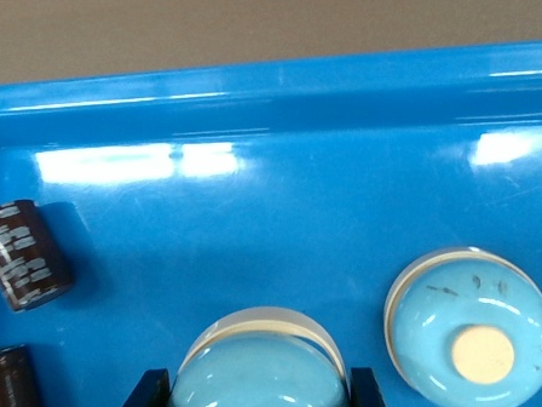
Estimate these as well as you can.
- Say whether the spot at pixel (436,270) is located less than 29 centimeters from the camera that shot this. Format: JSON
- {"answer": true}
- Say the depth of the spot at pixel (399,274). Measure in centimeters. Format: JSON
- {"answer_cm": 20}
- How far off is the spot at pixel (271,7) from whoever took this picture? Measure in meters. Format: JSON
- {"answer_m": 0.22}
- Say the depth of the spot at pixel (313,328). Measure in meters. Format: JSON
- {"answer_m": 0.15}
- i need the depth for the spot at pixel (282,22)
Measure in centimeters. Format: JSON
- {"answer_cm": 22}
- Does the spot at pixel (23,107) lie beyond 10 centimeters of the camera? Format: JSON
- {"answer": true}
